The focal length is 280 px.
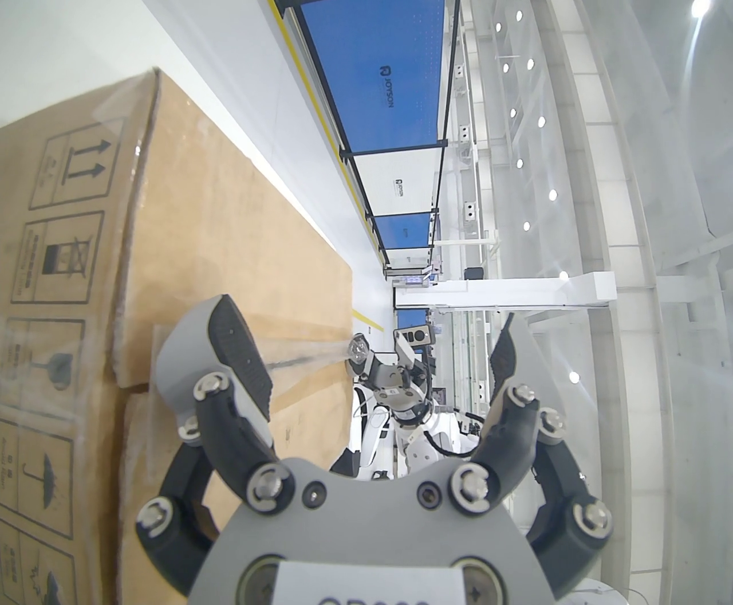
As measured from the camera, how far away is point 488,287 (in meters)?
5.761

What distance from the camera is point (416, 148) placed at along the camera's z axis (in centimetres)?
281.9

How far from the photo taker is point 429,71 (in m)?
2.028

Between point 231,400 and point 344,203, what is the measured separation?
330.5 cm

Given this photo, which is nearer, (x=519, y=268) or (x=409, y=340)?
(x=409, y=340)

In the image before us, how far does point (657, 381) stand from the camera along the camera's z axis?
3.625 meters

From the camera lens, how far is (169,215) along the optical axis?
0.106 meters

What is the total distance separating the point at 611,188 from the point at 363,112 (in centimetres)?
396.6

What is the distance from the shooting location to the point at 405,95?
224.2cm

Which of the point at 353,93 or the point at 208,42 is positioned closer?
the point at 208,42

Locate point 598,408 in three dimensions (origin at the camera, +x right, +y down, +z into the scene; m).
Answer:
(3.816, 1.800, 4.466)

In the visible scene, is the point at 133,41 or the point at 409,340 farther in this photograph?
the point at 409,340

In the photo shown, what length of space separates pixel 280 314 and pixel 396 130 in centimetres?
295.9

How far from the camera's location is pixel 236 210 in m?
0.146

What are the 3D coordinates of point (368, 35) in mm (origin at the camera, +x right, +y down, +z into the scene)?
(-40, -1846, 1791)

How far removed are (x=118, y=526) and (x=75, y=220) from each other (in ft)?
0.347

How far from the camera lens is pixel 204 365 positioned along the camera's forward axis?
3.15 inches

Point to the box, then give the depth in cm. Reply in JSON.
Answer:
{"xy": [216, 228], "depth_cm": 13.2}
